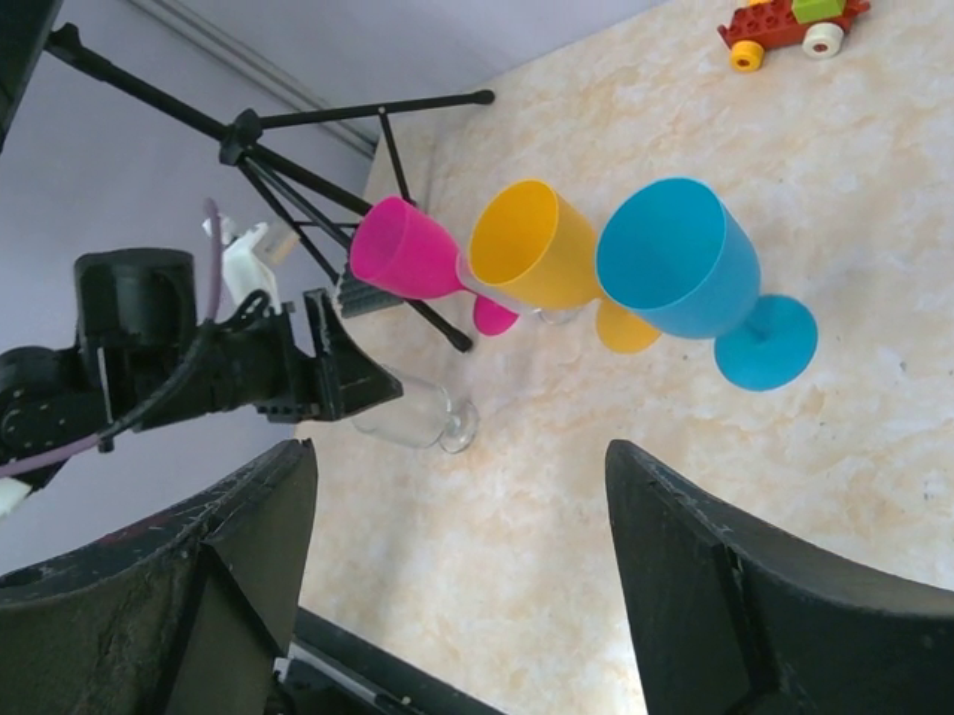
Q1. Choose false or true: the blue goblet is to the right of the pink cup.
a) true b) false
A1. a

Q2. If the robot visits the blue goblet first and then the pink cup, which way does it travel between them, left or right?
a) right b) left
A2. b

